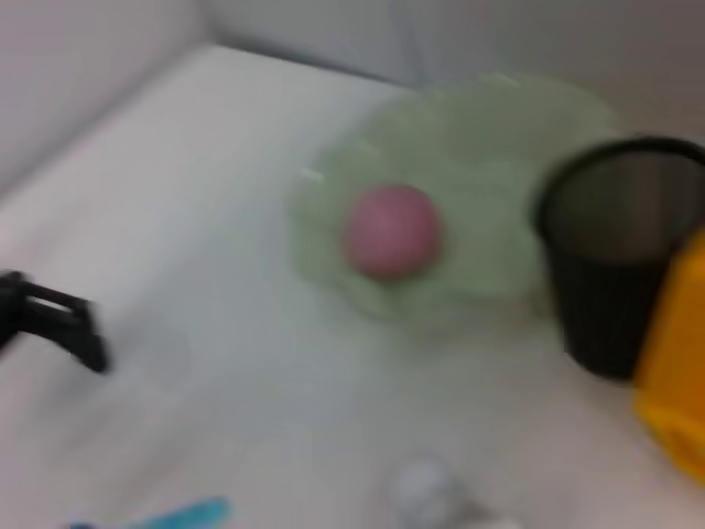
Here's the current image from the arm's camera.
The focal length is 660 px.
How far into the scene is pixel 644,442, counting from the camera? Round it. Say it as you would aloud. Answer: thirty-two centimetres
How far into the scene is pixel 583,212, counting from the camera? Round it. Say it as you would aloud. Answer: thirty-six centimetres
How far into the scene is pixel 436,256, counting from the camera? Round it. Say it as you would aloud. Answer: forty-five centimetres
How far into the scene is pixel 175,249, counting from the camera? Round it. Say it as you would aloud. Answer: fifty-seven centimetres
